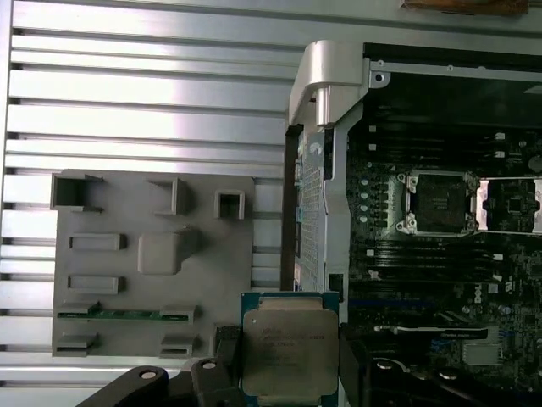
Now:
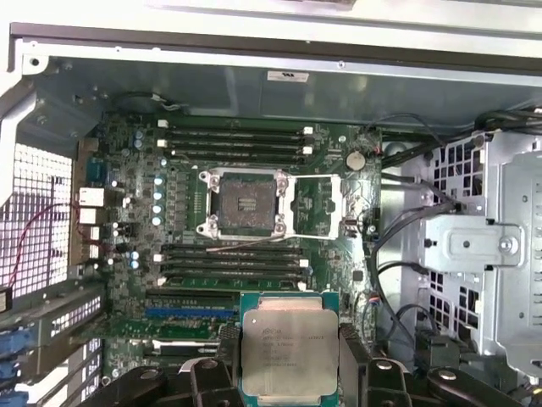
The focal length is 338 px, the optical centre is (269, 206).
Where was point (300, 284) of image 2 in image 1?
[495, 276]
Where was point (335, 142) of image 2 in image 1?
[515, 147]
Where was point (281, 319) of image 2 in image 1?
moved
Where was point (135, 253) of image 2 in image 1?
hidden
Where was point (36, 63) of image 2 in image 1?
[380, 78]
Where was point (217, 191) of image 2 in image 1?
[414, 191]
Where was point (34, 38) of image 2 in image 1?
[381, 57]
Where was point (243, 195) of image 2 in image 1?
[437, 195]
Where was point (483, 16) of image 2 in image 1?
out of view
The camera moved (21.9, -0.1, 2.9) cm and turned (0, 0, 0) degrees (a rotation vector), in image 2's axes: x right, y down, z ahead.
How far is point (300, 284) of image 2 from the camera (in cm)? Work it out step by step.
In image 1: (495, 276)
Lens distortion: small
Without the rotation = (495, 276) rotated by (0, 0, 0) degrees = (495, 276)
Shift in x = 495 − 300 = 195 px
Pixels from centre = 495 − 269 = 226 px
Depth = (focal length × move right − pixels from centre × move ahead) ÷ shift = (338 × 21.9 − 226 × 2.9) ÷ 195 = (7402.2 − 655.4) ÷ 195 = 6746.8 ÷ 195 = 34.6 cm
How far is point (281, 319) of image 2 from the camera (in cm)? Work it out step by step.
In image 1: it moved, so can't triangulate
Estimated depth ≈ 14.9 cm
